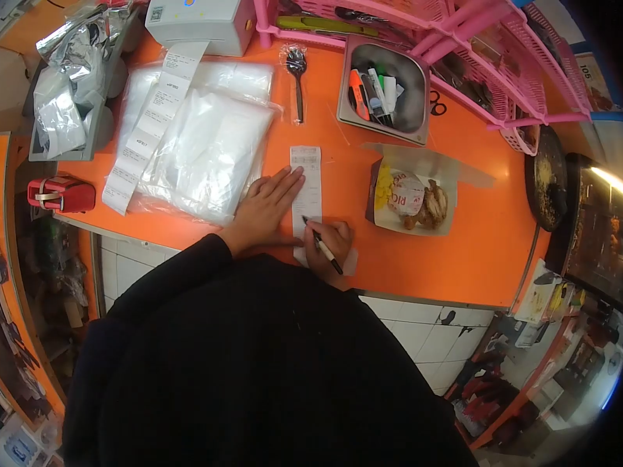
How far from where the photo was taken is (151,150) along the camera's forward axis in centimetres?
34.7

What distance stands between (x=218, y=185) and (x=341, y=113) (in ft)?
0.769

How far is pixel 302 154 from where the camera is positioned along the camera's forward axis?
0.419 meters

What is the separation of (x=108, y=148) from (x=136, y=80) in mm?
163

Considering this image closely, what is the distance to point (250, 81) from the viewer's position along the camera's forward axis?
36.3 cm

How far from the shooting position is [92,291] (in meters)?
1.045

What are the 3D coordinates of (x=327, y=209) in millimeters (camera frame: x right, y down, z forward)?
(30, -45, 453)

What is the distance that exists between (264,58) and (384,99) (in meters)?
0.244

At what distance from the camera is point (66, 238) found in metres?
0.839

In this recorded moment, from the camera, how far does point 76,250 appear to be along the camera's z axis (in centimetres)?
97.8

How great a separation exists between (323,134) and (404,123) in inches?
6.60

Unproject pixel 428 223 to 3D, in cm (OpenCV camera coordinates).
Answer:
(24.9, -2.1, 46.3)

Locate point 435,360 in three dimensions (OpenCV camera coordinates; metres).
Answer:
(1.133, 1.098, 1.684)

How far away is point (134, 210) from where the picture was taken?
0.376 m

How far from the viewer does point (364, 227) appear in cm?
46.1

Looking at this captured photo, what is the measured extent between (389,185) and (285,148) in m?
0.210

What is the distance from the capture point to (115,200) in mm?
341

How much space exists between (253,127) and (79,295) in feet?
4.781
